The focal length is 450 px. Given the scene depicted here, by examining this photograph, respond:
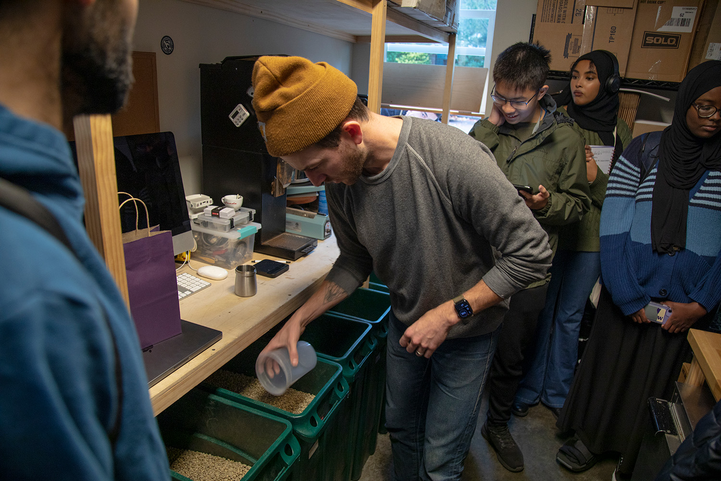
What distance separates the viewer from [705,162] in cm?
170

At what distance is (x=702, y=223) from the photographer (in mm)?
1706

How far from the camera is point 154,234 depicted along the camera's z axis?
1.08 m

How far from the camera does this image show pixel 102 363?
323 millimetres

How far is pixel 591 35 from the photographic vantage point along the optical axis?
2486 mm

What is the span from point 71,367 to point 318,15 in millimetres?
2096

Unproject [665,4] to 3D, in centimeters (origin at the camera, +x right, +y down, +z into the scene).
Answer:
(160, -124, 238)

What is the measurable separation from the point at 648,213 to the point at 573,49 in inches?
47.2

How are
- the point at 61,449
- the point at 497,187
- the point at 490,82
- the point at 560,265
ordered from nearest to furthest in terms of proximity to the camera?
the point at 61,449, the point at 497,187, the point at 560,265, the point at 490,82

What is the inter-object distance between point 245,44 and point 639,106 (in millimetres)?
2270

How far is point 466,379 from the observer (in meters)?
1.29

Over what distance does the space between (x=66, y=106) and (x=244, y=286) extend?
115 cm

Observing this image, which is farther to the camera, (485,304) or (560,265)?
(560,265)

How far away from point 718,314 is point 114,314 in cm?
218

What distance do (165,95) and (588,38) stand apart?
2.21 meters

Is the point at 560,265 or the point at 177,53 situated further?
the point at 560,265

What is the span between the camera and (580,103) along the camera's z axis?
6.88 feet

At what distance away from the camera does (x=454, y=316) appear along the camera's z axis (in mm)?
1137

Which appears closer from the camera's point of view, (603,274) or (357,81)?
(603,274)

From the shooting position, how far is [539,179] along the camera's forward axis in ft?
5.84

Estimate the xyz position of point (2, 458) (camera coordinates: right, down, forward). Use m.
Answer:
(-0.24, 0.14, 0.30)

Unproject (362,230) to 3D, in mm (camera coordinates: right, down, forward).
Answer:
(5, -26, 1217)

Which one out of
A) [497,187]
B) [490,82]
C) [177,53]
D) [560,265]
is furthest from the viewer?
[490,82]
